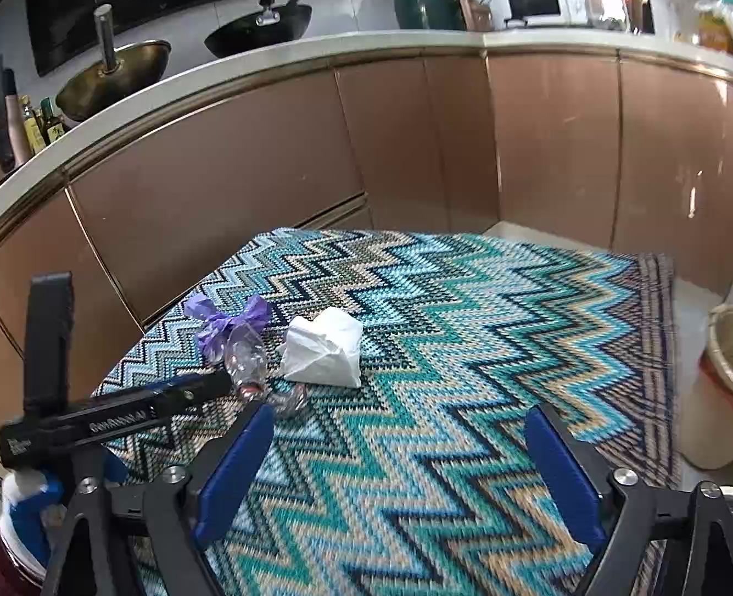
Could you figure out which of the surface at (351,372) and the surface at (260,242) is farther away? The surface at (260,242) lies farther out.
distance camera the surface at (298,271)
I need it in inches. A rough figure will do. Roughly 17in.
What's the 3D distance the surface at (389,82) to the surface at (260,242), in inches? A rough figure will do. About 20in, straight-line.
